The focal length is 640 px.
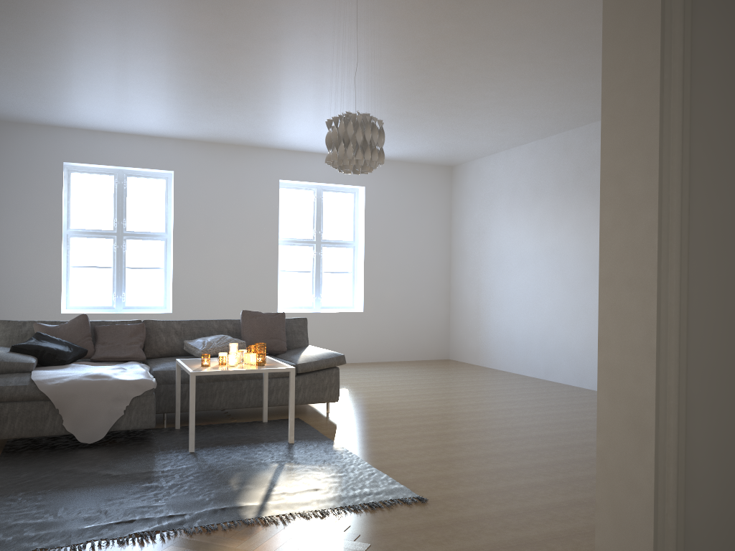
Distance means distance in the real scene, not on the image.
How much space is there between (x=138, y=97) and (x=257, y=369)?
130 inches

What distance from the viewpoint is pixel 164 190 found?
25.8ft

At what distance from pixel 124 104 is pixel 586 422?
5121mm

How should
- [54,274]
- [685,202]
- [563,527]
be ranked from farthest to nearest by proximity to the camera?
[54,274], [563,527], [685,202]

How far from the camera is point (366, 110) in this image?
629cm

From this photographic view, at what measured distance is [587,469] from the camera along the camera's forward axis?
3711 mm

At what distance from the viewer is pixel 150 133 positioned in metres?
7.41

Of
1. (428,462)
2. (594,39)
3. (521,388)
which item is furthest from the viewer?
(521,388)

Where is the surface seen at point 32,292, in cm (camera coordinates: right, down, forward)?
(-372, 8, 707)

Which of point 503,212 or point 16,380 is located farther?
point 503,212

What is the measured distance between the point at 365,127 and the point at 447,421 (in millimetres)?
2443

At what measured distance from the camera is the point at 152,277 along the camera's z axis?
7816mm

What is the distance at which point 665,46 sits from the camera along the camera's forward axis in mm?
1158

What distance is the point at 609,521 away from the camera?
1248 millimetres

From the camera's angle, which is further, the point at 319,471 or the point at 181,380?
the point at 181,380

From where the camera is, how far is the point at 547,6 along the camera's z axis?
3.91 metres

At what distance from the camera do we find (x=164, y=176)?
7.82 meters

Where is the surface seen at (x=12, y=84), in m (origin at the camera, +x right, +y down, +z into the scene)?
(-3.13, -1.78, 5.62)

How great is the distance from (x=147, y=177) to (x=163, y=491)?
5392 millimetres

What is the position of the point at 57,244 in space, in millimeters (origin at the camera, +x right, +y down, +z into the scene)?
(-3488, -465, 7167)

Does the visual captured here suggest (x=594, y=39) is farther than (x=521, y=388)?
No

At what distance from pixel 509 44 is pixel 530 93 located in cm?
123

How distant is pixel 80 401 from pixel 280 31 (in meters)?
2.77
